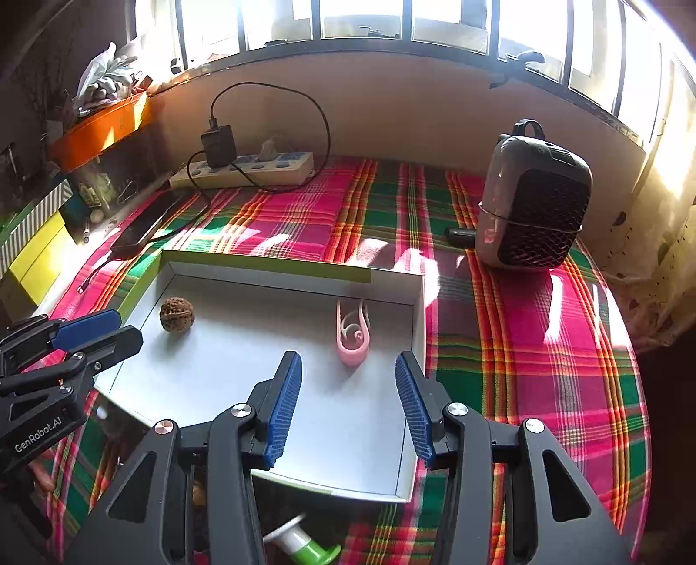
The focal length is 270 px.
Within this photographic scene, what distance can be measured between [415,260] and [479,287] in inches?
2.61

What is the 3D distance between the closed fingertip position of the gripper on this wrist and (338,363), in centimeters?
5.1

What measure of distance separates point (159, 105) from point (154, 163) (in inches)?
5.37

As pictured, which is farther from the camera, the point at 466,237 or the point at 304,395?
the point at 466,237

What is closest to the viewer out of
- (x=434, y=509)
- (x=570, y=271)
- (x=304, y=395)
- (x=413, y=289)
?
(x=434, y=509)

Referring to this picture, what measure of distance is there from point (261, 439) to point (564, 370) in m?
0.231

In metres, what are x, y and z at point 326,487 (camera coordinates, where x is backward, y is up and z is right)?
(-0.122, -0.112, -0.012)

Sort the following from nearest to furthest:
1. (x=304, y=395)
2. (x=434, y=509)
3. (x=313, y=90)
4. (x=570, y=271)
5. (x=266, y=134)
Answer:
1. (x=434, y=509)
2. (x=304, y=395)
3. (x=570, y=271)
4. (x=313, y=90)
5. (x=266, y=134)

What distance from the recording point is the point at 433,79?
29.5cm

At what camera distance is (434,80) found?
29.6 centimetres

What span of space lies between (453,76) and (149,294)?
485 millimetres

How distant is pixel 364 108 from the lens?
14.13 inches

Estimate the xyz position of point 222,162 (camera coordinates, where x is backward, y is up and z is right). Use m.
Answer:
(-0.365, 0.210, -0.200)

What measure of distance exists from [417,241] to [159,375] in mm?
270

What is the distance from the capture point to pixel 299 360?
0.369 ft

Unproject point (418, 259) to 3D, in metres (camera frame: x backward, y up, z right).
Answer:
(-0.247, 0.030, 0.069)

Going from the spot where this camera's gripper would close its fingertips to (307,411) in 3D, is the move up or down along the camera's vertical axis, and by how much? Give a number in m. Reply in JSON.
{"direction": "down", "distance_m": 0.040}

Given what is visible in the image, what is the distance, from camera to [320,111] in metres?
0.373

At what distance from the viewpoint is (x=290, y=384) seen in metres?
0.097

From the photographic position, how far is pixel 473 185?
14.34 inches

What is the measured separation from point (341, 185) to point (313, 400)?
29.0 cm

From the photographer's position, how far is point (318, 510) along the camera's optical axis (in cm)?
11.4

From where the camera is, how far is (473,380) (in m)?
0.167

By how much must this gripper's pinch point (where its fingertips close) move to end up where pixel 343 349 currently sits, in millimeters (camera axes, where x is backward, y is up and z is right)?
(-37, 0, -3)

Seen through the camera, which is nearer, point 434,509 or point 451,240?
point 434,509

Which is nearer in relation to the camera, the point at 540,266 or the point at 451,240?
the point at 540,266

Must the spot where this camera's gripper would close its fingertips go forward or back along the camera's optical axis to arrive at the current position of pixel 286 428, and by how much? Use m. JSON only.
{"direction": "back", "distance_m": 0.046}
